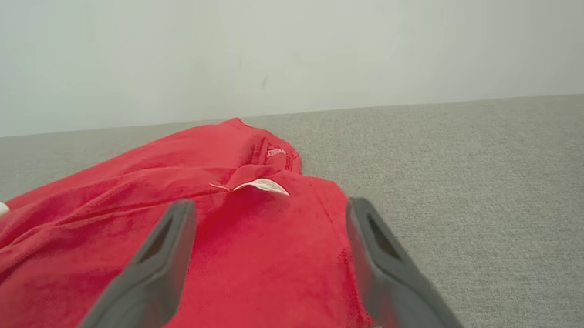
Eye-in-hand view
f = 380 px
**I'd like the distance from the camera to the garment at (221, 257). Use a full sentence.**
The z-distance from the camera to the garment at (221, 257) is 9.1 inches.

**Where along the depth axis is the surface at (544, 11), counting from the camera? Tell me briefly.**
The camera depth at the surface at (544, 11) is 21.1 inches.

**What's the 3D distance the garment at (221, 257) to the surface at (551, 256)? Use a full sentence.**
The Euclidean distance from the garment at (221, 257) to the surface at (551, 256) measures 8.0 inches.

